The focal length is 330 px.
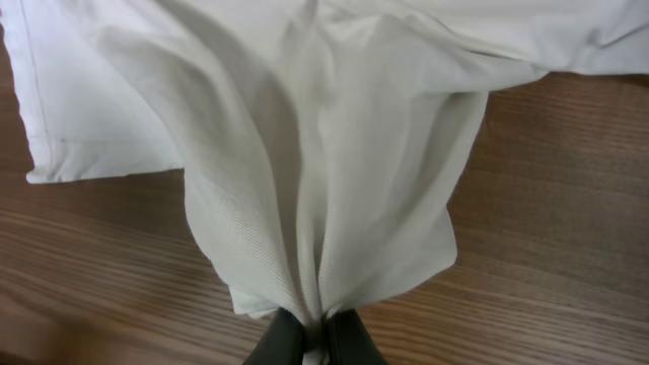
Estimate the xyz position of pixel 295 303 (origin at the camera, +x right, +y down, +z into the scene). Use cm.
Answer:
(-0.6, 2.9, 7.9)

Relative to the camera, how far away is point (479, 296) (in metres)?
0.265

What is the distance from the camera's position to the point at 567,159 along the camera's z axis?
23.3 cm

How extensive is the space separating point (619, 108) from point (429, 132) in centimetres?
12.3

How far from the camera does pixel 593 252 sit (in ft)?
0.786

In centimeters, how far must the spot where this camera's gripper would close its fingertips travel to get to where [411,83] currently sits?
19.5

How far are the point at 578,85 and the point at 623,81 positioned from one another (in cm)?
2.5

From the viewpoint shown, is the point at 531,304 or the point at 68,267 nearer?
the point at 531,304

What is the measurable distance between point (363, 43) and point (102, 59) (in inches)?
9.51

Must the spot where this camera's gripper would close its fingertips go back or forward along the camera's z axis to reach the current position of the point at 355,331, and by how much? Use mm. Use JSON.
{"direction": "back", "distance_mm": 29}

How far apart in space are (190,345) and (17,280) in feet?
0.773

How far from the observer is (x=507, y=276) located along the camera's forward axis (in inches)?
10.12

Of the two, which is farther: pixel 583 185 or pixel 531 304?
pixel 531 304

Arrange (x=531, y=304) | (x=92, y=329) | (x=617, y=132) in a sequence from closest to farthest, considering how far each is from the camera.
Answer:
1. (x=617, y=132)
2. (x=531, y=304)
3. (x=92, y=329)

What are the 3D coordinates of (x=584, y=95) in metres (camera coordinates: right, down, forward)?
(0.181, -0.059, 0.224)

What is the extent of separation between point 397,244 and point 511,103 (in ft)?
0.437

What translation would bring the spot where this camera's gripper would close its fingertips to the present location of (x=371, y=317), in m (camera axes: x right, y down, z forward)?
(0.045, 0.086, 0.196)

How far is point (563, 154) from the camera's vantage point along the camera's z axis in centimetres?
23.3

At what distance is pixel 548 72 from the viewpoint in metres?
0.226

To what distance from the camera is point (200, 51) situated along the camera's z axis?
274 mm

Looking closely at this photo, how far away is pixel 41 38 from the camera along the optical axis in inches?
12.58

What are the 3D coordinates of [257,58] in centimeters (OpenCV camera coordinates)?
(-5.3, -10.2, 27.3)

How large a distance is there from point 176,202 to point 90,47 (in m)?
0.166

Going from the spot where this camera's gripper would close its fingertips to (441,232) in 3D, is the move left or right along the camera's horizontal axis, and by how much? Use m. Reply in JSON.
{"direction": "right", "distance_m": 0.096}

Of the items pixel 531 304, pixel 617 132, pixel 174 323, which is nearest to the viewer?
pixel 617 132

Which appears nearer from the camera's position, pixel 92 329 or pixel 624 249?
pixel 624 249

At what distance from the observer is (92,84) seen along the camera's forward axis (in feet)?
1.035
